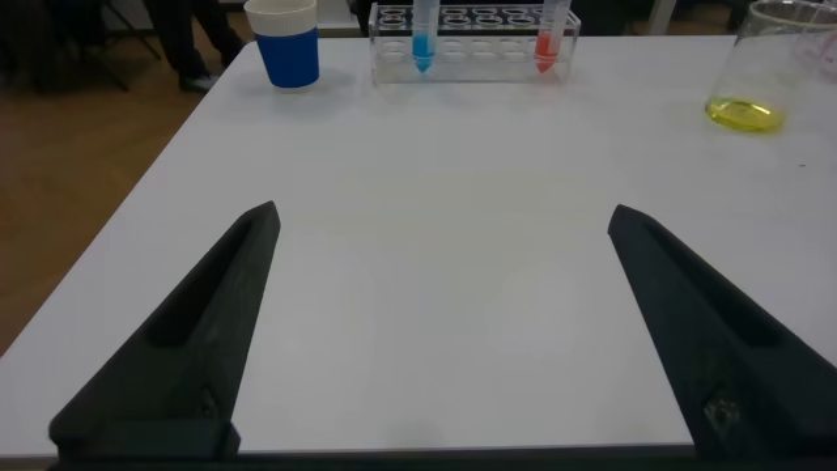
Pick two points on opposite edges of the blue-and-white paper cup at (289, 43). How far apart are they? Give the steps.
Actual size: about 6.3 cm
Edge pixels: (258, 45), (317, 42)
Size in pixels = sqrt((317 - 258)^2 + (45 - 42)^2) = 59 px
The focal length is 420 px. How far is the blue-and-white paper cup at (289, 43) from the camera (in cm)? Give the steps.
Distance = focal length * actual size / size in pixels = 420 * 6.3 / 59 = 44.8 cm
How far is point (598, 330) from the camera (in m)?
0.26
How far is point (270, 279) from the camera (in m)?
0.29
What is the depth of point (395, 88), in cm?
51.0
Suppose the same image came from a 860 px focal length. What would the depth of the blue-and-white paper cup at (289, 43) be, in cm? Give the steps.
Distance = focal length * actual size / size in pixels = 860 * 6.3 / 59 = 91.8 cm
